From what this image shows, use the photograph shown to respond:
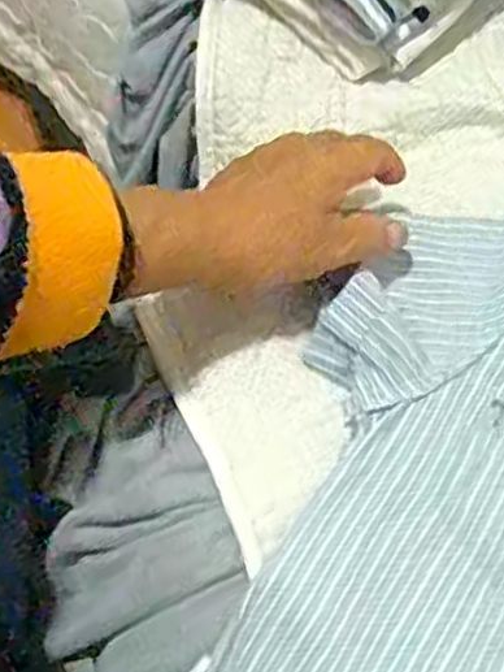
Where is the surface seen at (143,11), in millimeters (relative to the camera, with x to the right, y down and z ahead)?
(-71, -211, 573)

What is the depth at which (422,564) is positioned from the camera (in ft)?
1.36

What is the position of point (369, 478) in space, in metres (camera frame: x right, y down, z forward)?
(0.054, 0.066, 0.421)

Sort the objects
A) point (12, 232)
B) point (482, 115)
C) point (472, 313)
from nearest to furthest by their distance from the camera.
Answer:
point (12, 232)
point (472, 313)
point (482, 115)

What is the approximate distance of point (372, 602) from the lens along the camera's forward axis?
15.97 inches

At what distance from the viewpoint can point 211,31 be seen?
1.859 feet

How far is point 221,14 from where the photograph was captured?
569 millimetres

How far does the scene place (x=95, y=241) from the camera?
0.34 meters

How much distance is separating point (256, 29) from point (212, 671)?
383 mm

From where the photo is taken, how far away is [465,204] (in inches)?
21.00

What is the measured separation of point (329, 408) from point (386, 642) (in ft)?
0.37

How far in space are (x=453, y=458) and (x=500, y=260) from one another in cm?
11.3

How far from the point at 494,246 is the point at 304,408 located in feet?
0.45

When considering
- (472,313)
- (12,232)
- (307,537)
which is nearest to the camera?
(12,232)

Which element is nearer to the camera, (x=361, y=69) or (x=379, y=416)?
(x=379, y=416)

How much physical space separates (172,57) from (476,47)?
19.5 centimetres

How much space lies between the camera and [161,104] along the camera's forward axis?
22.69 inches

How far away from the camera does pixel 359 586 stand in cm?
40.6

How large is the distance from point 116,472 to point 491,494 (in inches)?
7.07

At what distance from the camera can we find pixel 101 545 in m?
0.44

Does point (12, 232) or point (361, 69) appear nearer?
point (12, 232)

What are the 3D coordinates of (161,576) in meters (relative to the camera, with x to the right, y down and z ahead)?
(-0.043, 0.114, 0.424)

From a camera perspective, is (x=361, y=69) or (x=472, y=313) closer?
(x=472, y=313)
